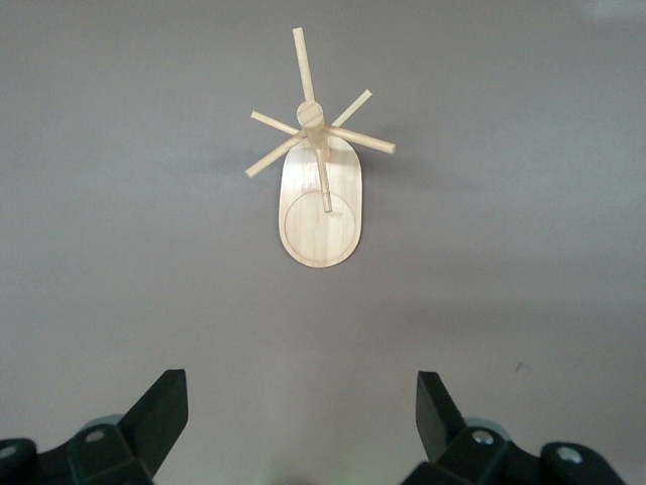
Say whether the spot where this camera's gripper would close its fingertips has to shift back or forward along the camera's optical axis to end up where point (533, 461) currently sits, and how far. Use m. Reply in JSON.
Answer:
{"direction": "back", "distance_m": 0.062}

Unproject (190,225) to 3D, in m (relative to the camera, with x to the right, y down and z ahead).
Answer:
(-0.231, -0.036, 0.663)

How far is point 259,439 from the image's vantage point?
70.0 cm

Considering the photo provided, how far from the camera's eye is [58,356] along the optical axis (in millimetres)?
693

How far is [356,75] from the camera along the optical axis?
632mm

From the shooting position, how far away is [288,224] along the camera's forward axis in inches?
25.56

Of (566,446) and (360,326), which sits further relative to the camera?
(360,326)

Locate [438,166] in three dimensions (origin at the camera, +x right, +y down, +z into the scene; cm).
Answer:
(18.5, -13.3, 64.4)

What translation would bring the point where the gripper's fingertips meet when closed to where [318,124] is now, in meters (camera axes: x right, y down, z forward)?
(0.003, -0.174, 0.195)

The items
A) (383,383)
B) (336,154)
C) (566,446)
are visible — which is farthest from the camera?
(383,383)

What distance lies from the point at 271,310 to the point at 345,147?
30.2 centimetres

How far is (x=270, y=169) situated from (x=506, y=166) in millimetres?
390

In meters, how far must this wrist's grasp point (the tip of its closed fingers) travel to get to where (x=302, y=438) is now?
0.603

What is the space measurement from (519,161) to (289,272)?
423mm

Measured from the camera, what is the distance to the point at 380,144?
1.272 ft

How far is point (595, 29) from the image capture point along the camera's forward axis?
0.615m

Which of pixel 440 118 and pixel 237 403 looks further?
pixel 237 403

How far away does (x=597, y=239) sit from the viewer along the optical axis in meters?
0.649

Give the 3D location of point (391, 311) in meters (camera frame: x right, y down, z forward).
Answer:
(0.111, 0.111, 0.670)

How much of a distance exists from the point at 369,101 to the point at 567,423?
654mm

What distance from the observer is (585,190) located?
641mm

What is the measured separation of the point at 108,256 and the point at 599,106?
33.62 inches

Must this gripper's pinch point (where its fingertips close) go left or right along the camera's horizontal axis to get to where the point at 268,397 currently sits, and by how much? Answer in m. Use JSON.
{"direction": "left", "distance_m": 0.091}

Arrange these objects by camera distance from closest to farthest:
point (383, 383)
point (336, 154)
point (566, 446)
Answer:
point (566, 446) → point (336, 154) → point (383, 383)

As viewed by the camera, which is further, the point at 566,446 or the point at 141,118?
the point at 141,118

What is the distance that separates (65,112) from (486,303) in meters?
0.779

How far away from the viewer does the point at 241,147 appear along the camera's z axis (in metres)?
0.647
